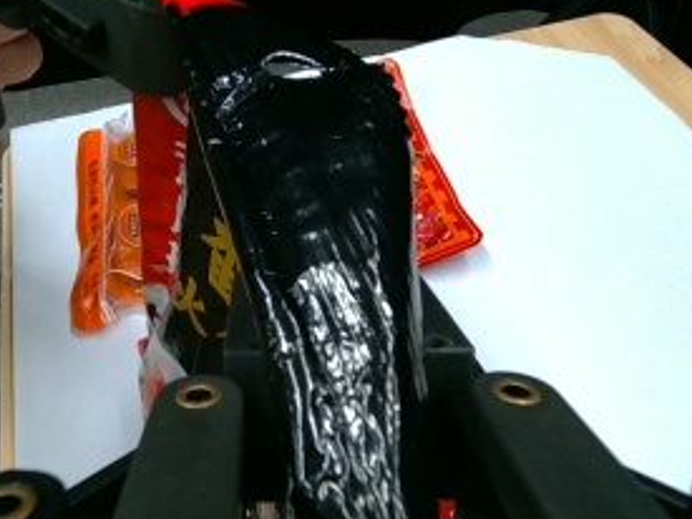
Query: dist the spot at (391, 165) to the packet seen at (310, 177) in inches?
Result: Taking depth into account, the spot at (391, 165) and the packet seen at (310, 177) are 0.5 inches apart.
Query: quick q: the spot at (368, 490) farther from cam than the spot at (195, 3)? Answer yes or no.
Result: no
Query: Tell which is farther away: the spot at (290, 359) or the spot at (3, 285).
Result: Of the spot at (290, 359) and the spot at (3, 285), the more distant from the viewpoint is the spot at (3, 285).
Query: Give the depth of the packet seen at (310, 177) relative to the camera. I need it in inches.
Result: From the look of it, the packet seen at (310, 177) is 3.2 inches from the camera.
Query: How far does the spot at (290, 359) sit from the spot at (3, 285) in inches?
Result: The vector from the spot at (3, 285) to the spot at (290, 359) has a length of 13.1 inches.
Query: What's the straight distance from the spot at (368, 490) over to the spot at (195, 3) in inches?
Result: The actual distance between the spot at (368, 490) and the spot at (195, 3) is close to 3.9 inches.
Query: I'm trying to figure out if the spot at (132, 180) or the spot at (391, 165) is closer to the camera. Which?
Result: Of the spot at (132, 180) and the spot at (391, 165), nearest the camera position is the spot at (391, 165).
Query: How much distance separates the camera from the spot at (569, 316) in inches?
Result: Along the camera's viewing axis, the spot at (569, 316) is 13.6 inches out.
